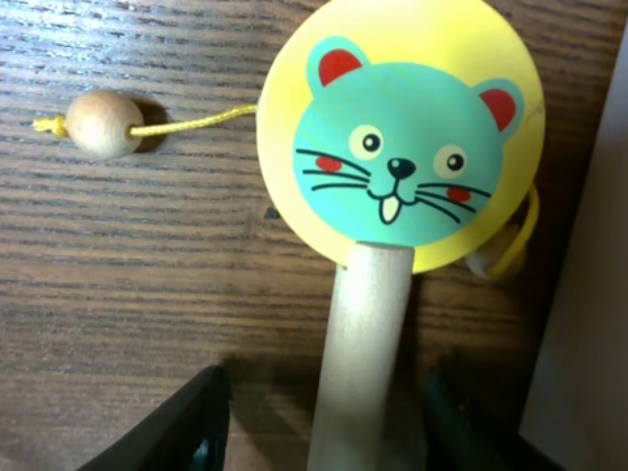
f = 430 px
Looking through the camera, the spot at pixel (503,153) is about 2.9 inches away.
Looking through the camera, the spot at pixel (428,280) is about 3.7 inches away.
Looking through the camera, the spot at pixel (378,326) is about 3.2 inches away.
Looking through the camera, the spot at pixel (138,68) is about 3.0 inches away.
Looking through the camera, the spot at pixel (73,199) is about 3.4 inches away.
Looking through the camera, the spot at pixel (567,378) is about 3.4 inches away.
